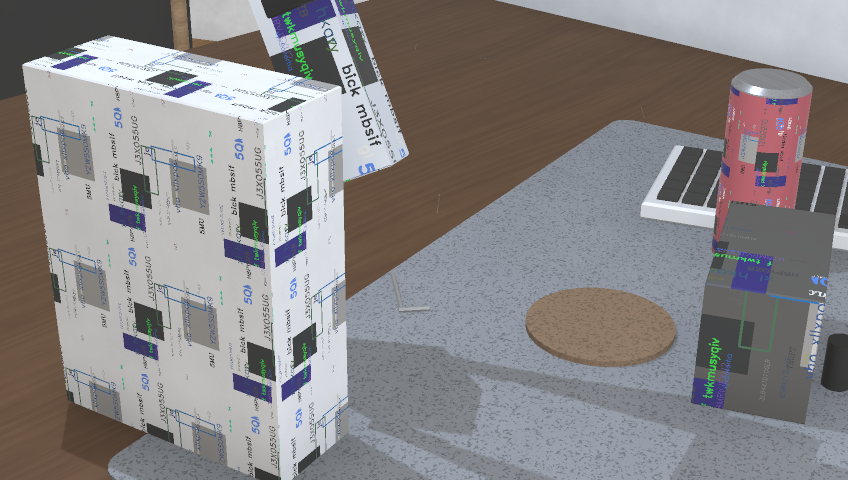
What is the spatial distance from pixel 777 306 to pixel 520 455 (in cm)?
16.2

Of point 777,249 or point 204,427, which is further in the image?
point 777,249

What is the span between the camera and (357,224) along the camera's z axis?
0.95 metres

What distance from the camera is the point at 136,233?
0.64m

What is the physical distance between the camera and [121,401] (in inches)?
27.48

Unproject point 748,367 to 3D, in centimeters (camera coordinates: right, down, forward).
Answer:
(18.3, 7.2, 70.7)

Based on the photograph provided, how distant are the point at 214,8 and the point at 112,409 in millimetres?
3874

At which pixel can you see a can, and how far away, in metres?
[763,141], 0.835 metres

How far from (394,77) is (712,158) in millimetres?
368

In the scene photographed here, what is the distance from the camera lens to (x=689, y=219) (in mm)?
944

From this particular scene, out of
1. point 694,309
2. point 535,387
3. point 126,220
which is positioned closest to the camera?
point 126,220

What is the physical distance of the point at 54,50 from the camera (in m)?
2.18

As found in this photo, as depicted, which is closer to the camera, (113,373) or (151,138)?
(151,138)

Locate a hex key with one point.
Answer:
(400,300)

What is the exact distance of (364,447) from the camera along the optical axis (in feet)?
2.25

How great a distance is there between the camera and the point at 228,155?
583 millimetres

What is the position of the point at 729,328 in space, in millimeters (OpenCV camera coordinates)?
(171, 49, 701)

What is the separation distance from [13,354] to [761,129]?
1.646 feet

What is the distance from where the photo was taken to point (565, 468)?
67.2 centimetres
